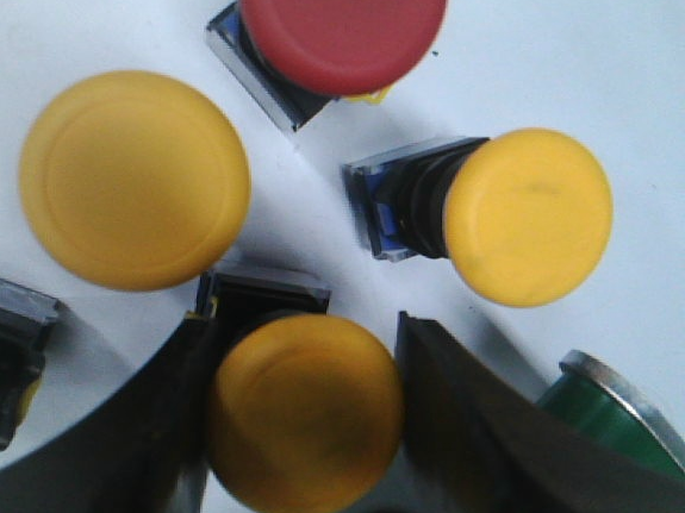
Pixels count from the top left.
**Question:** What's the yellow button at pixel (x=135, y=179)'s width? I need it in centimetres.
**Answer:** I'd put it at 3.8cm.

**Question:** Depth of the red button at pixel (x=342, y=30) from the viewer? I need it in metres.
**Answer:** About 0.104m from the camera.

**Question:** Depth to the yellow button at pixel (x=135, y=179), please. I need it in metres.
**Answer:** Its depth is about 0.099m.

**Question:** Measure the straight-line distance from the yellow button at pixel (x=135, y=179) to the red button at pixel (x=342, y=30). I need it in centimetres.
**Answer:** Somewhere around 4.5cm.

